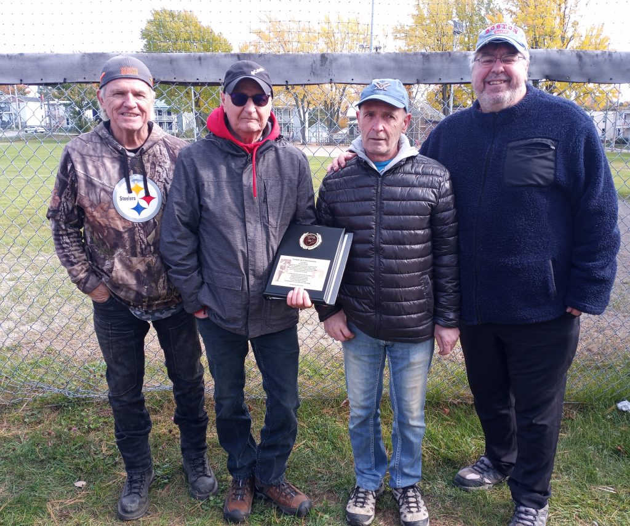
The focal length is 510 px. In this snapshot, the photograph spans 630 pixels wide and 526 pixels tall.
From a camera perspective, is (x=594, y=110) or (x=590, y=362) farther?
(x=590, y=362)

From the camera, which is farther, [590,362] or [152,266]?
[590,362]

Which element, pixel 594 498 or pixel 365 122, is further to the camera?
pixel 594 498

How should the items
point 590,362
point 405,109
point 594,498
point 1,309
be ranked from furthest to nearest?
point 1,309
point 590,362
point 594,498
point 405,109

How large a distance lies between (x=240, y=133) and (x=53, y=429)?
2361mm

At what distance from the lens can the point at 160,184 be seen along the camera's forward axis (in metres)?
2.40

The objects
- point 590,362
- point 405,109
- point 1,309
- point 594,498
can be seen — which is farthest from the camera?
point 1,309

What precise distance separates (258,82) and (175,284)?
97 cm

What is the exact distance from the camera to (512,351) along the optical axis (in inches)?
96.2

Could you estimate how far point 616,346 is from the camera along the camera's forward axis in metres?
4.12

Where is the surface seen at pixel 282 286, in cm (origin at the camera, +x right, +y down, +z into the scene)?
(-14, 10, 226)

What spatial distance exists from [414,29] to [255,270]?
7.62 ft

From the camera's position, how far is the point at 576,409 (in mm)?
3418

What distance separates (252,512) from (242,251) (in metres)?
1.39

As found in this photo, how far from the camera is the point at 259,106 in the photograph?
2.24 metres

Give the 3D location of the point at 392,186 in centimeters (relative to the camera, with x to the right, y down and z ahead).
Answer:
(34, -33, 224)

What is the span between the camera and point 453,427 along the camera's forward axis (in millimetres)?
3275

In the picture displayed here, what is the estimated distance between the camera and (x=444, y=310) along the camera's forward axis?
2357mm

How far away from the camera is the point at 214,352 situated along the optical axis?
244 centimetres

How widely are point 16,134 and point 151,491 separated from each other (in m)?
2.27

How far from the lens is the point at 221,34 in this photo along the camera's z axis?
124 inches

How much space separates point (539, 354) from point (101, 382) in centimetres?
294

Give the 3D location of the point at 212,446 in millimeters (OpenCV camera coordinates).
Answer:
(-627, 1127, 3150)
